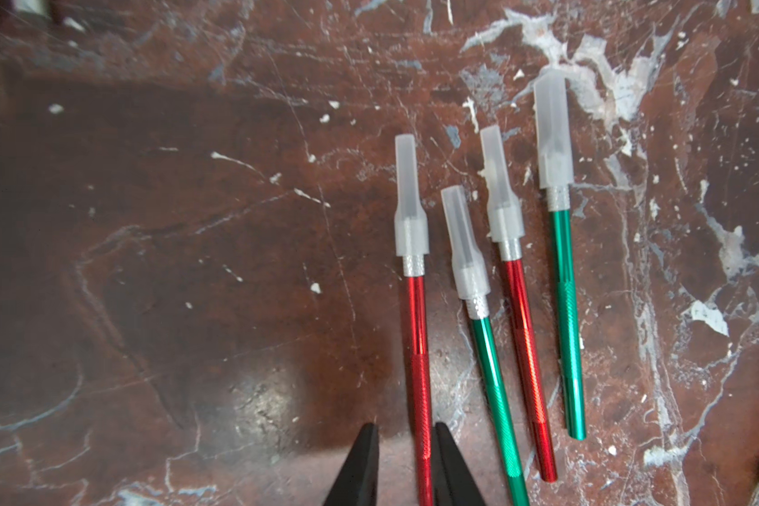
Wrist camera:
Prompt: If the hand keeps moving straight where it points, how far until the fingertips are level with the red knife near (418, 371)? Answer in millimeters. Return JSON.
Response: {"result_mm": 26}

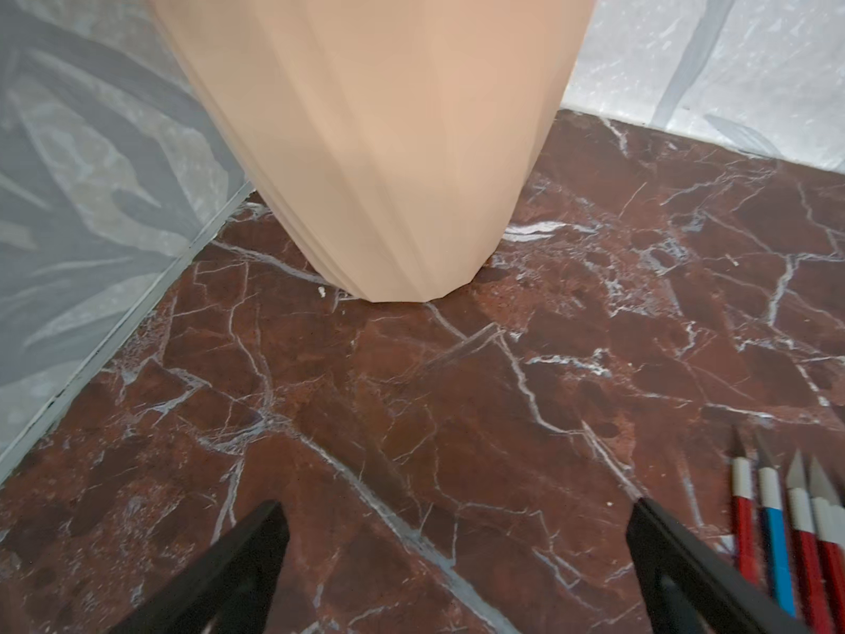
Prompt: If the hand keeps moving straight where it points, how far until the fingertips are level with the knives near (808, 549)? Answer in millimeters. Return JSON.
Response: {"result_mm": 50}

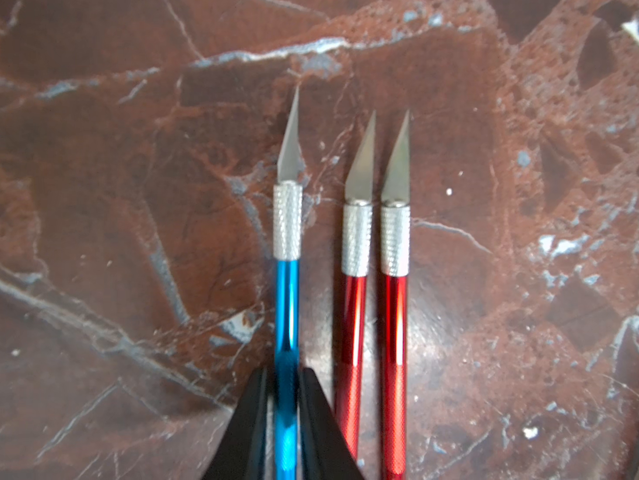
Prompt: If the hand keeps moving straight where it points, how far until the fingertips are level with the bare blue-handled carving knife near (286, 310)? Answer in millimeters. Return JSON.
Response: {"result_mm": 6}

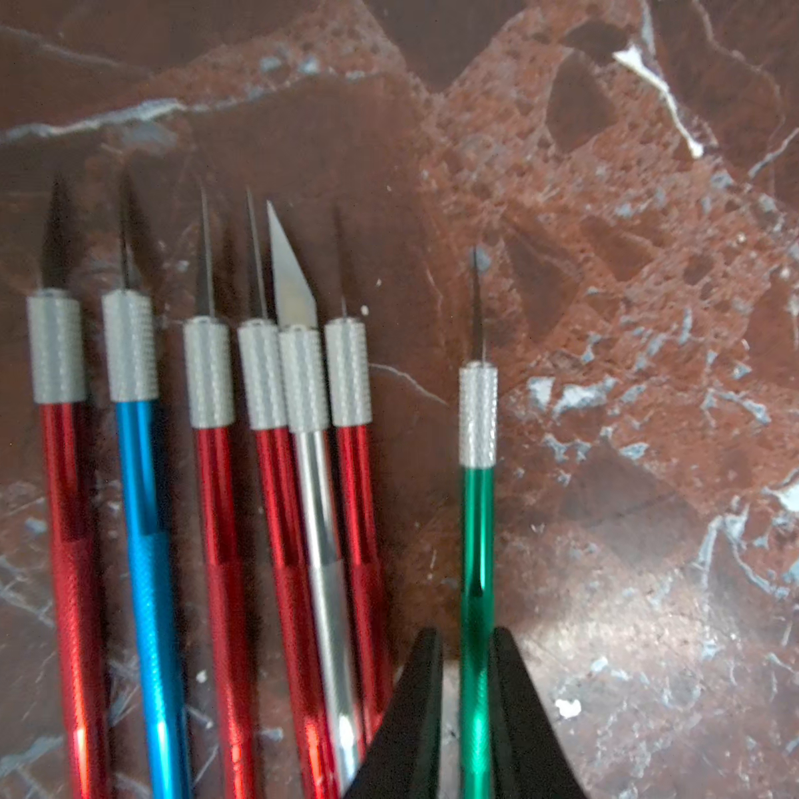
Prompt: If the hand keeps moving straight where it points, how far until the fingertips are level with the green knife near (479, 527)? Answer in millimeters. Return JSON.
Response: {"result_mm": 13}

